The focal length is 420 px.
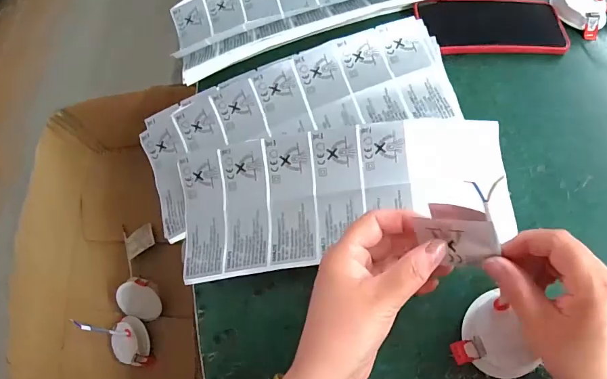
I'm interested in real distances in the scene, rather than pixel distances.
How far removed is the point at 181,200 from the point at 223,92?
10.9 centimetres

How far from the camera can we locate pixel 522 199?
12.96 inches

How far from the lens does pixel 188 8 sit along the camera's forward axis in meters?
0.473

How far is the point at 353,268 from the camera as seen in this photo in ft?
0.861

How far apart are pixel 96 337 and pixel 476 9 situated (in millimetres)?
962

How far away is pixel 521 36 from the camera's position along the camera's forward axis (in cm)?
78.4

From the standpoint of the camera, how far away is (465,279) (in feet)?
1.050

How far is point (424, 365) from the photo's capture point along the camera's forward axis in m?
0.302

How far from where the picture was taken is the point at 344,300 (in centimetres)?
25.0

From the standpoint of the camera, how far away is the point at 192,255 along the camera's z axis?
1.215 feet

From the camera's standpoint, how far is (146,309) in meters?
0.554

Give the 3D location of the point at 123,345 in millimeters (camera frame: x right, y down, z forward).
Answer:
(-274, 201, 534)

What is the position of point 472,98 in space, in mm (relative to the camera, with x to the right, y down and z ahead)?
(158, -93, 375)

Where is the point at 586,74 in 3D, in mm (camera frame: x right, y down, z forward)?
(297, -145, 371)
